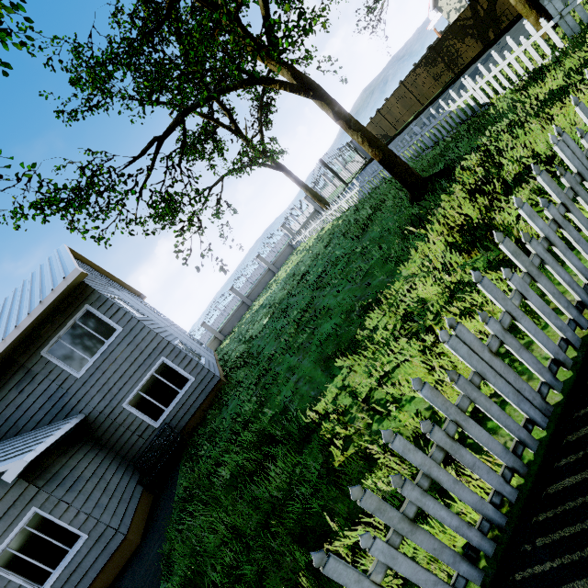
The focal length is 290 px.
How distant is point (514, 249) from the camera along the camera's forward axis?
2189mm

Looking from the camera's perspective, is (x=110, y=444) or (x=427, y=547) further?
(x=110, y=444)

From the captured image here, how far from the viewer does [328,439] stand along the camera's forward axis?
370 centimetres

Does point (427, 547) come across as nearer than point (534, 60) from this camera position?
Yes

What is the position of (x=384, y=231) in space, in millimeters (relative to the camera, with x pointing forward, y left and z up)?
(7777, -2394, 1641)

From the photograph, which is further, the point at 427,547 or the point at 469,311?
the point at 469,311

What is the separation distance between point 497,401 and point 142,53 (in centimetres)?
1049

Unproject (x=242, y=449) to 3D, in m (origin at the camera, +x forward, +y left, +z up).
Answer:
(5.61, 0.99, -2.97)

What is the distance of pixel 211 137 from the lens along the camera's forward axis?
69.9 feet

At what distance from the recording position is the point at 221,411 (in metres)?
9.27

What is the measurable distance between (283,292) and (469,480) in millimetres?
12253

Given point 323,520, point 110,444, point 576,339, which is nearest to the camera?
point 576,339

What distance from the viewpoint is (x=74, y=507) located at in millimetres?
6855

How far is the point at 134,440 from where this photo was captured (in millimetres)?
9898

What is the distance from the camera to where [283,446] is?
4.55 meters

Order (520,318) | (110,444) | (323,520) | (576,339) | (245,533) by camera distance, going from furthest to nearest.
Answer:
(110,444) → (245,533) → (323,520) → (576,339) → (520,318)

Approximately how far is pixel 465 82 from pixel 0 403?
1624 cm

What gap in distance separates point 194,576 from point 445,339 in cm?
466

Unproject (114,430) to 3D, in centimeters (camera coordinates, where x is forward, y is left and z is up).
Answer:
(975, 596, -452)

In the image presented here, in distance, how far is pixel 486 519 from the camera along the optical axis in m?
1.93

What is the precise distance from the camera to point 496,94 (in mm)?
7871

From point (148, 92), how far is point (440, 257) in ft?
15.7

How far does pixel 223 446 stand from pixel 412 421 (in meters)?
5.06
